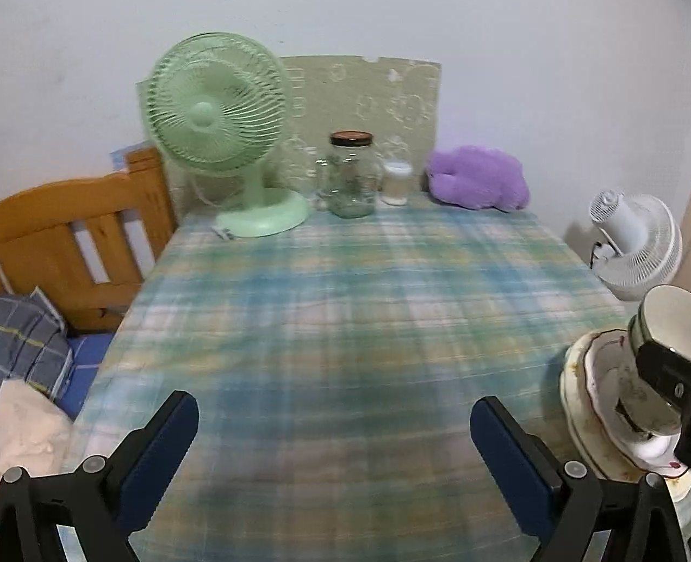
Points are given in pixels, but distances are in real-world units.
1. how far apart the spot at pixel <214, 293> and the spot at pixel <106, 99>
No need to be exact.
roughly 50 cm
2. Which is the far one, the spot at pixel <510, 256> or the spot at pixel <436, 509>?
The farther one is the spot at pixel <510, 256>.
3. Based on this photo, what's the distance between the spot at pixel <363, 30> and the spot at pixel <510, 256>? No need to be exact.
My estimate is 47 cm.
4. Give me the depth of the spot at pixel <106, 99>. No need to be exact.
It's about 47 cm away.
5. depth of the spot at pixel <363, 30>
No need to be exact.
48 cm from the camera.
